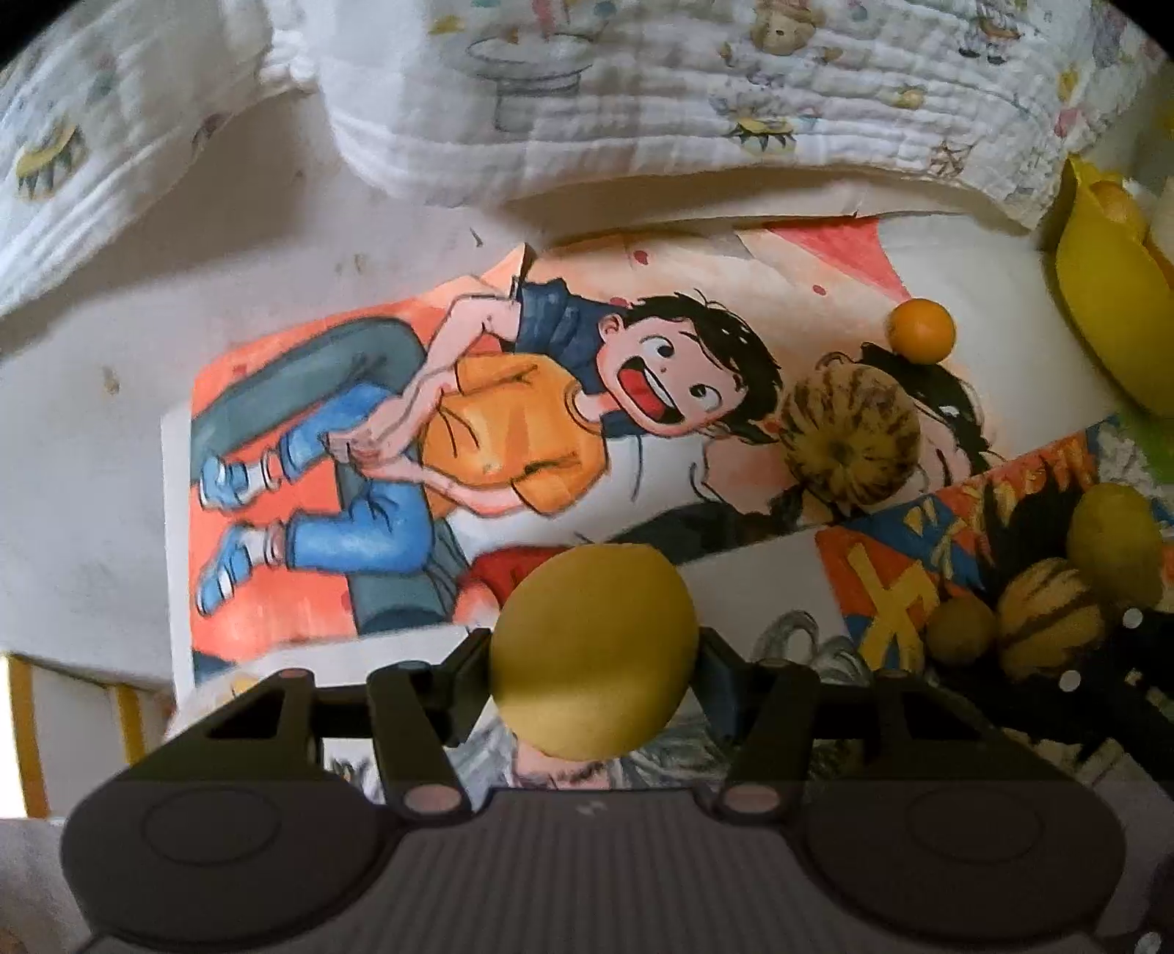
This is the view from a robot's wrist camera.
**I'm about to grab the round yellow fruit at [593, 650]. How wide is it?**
Roughly 50 millimeters.

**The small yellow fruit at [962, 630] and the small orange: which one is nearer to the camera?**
Going with the small yellow fruit.

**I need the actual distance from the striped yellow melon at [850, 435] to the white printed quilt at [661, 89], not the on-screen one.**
I get 123 millimeters.

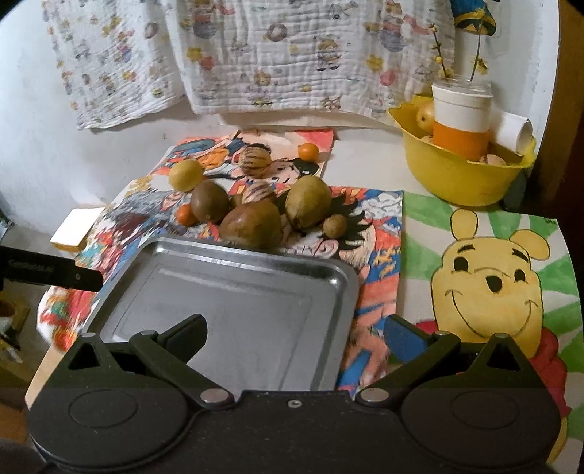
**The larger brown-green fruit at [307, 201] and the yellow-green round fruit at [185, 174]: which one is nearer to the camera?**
Going with the larger brown-green fruit.

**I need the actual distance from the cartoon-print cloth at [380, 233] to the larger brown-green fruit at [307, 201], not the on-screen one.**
I get 93 millimeters.

